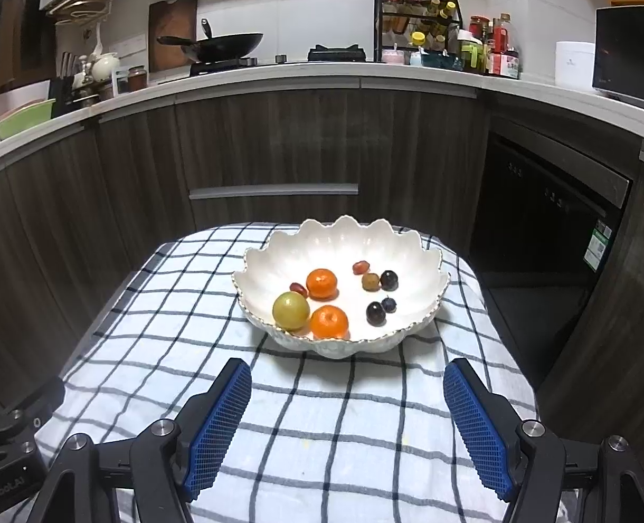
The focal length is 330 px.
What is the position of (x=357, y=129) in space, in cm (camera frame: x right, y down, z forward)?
(10.3, -40.2, 92.8)

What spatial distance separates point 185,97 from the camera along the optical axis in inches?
34.87

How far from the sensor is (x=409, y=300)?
1.435 ft

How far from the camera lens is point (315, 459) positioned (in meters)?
0.27

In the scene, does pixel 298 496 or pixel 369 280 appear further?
pixel 369 280

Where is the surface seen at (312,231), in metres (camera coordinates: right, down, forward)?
(-0.016, -0.049, 0.540)

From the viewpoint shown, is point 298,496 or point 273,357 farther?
point 273,357

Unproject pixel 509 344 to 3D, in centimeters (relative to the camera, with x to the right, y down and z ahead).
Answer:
(50.3, 22.4, 75.4)

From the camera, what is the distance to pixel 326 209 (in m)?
1.08

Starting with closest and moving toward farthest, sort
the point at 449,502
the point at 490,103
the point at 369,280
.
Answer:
the point at 449,502
the point at 369,280
the point at 490,103

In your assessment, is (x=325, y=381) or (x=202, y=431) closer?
(x=202, y=431)

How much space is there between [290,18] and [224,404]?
158.3 centimetres

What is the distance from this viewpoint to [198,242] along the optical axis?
632mm

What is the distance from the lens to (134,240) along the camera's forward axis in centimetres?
119.1

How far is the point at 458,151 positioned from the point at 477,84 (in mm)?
234

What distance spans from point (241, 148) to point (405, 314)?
2.634ft

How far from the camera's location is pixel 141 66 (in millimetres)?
1228

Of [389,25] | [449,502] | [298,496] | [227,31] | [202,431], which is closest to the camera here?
[202,431]

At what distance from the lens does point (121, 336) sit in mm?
410

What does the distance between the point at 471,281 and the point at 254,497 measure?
1.442ft

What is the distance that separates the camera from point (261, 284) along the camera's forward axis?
0.47 m

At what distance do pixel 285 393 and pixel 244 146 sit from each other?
0.84 m

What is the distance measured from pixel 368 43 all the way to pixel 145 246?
4.279ft
